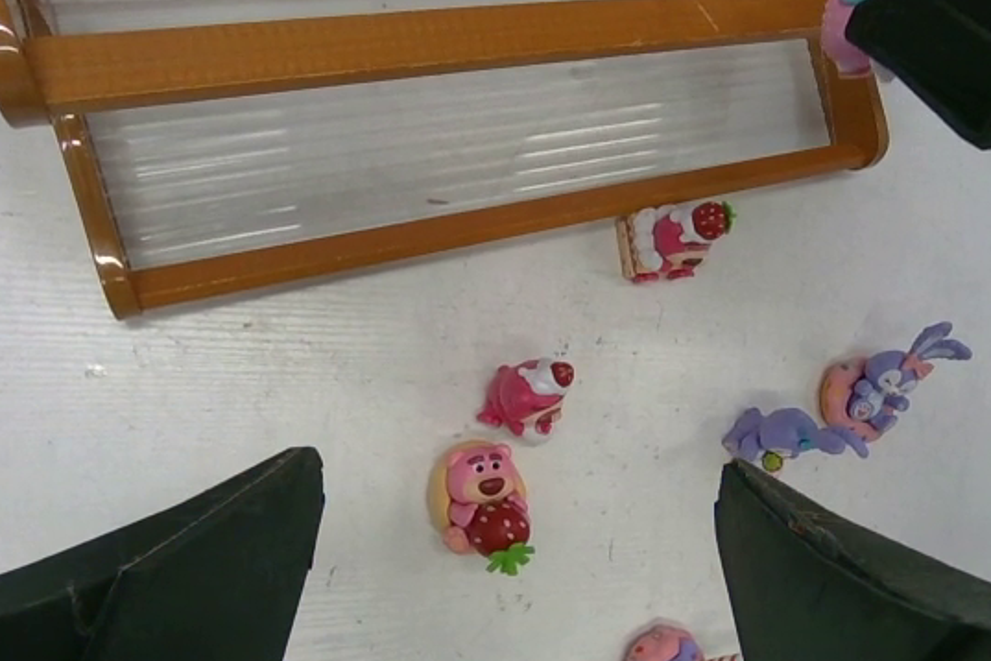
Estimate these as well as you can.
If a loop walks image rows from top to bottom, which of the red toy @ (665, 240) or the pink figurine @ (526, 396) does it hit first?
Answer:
the red toy
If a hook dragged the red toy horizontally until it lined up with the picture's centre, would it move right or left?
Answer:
left
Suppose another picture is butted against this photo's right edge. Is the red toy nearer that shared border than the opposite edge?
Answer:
yes
